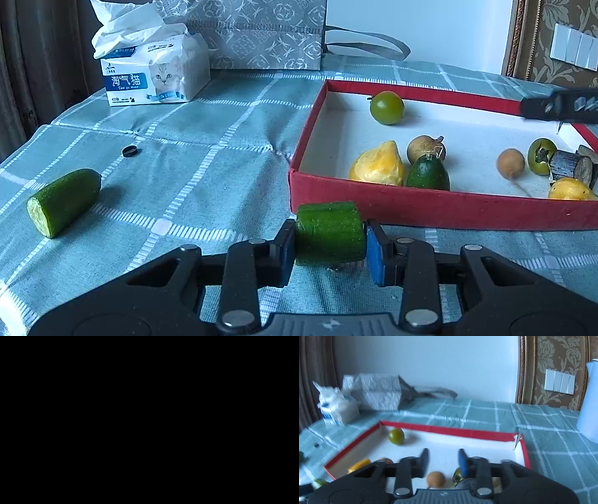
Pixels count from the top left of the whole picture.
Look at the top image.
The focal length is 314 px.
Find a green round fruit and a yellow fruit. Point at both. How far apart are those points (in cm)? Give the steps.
Green round fruit: pixel (387, 107), depth ≈ 31.0 cm
Yellow fruit: pixel (378, 164), depth ≈ 21.2 cm
Gap across the image ≈ 5.8 cm
Depth gap = 31.0 − 21.2 = 9.8 cm
Straight-line distance = √(gap across the image² + depth gap²) = √(5.8² + 9.8²) = 11.4 cm
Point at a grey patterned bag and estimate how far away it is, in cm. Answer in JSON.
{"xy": [259, 30], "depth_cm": 45.0}
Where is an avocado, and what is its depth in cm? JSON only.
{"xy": [428, 172], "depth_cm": 19.3}
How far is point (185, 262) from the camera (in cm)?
8.3
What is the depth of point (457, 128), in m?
0.33
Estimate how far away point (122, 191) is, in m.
0.21
